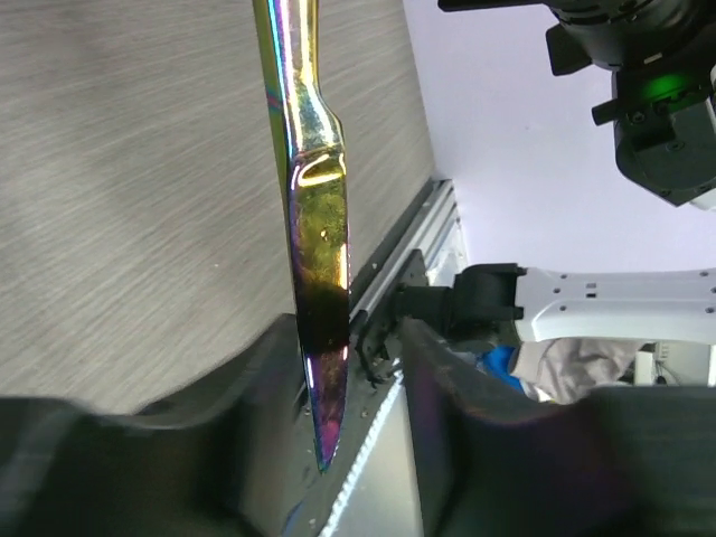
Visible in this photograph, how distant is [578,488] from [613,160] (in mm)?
699

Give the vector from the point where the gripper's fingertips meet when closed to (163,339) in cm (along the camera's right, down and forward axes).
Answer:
(-10.9, 2.1, 10.3)

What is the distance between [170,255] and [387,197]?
31.8 centimetres

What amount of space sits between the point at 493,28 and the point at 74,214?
576 millimetres

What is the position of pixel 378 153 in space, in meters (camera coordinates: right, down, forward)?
(0.023, -0.137, 0.513)

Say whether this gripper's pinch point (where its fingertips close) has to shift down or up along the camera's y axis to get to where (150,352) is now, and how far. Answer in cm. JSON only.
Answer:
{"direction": "down", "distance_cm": 2.8}

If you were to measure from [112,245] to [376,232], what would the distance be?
0.314 m

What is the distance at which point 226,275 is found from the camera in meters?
0.297

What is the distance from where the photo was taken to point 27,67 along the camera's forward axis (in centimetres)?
19.3

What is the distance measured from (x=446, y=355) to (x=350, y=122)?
0.392 m

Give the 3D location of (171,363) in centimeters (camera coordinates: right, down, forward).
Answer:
(-11.0, 5.4, 25.6)

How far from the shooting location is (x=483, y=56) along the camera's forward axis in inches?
23.99

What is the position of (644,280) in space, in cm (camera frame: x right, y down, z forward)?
(25.5, 0.8, 38.8)

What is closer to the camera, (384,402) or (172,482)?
(172,482)

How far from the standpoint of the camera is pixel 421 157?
25.02 inches

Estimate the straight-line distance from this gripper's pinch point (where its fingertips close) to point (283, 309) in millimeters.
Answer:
209

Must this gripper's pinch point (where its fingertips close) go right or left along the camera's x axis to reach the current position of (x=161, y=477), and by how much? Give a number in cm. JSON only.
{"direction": "left", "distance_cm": 1.9}

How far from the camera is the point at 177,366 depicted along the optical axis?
10.25 inches

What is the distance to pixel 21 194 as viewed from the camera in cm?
19.0

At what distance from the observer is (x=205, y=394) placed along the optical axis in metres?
0.081

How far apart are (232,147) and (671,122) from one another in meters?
0.254

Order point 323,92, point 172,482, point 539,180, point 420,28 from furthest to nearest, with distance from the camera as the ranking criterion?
point 539,180, point 420,28, point 323,92, point 172,482

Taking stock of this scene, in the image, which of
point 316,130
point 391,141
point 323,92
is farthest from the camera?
point 391,141

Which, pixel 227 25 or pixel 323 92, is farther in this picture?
pixel 323 92

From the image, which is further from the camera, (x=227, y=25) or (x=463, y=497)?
(x=227, y=25)

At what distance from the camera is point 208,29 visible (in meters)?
0.286

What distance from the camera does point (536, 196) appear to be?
69.9 cm
